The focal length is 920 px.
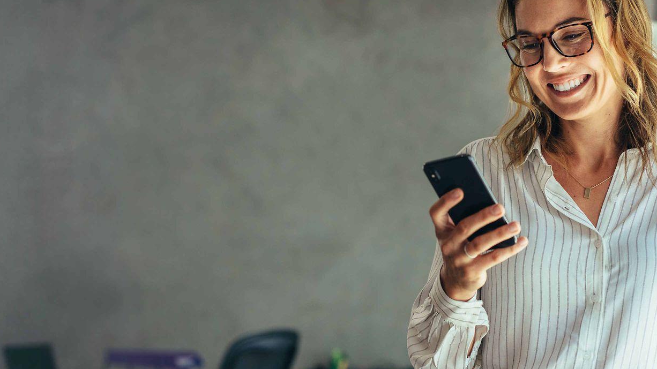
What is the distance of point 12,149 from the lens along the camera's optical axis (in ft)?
17.7

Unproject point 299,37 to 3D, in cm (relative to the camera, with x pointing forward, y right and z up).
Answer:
(520, -16, 82)

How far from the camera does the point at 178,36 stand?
533 cm

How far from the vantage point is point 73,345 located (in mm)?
5210

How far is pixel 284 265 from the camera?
507 cm

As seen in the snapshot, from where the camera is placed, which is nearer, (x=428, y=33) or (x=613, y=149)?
(x=613, y=149)

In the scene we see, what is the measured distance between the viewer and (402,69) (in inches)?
200

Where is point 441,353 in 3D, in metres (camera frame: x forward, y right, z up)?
(1.18, 0.14, -0.21)

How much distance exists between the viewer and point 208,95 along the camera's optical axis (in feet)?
17.3

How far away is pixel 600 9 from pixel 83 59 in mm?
4631

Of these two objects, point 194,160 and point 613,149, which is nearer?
point 613,149

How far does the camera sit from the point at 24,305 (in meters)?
5.28

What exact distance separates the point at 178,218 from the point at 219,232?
0.26 m

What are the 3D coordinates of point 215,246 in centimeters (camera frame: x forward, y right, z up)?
(515, -64, -35)

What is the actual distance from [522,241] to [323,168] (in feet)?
13.1

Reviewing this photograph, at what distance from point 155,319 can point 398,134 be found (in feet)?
5.60

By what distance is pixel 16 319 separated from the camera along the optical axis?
5.28 meters

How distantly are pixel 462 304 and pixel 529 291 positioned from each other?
0.29ft

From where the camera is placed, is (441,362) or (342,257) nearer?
(441,362)

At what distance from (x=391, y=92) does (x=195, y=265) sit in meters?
1.44

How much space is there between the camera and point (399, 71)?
5078mm
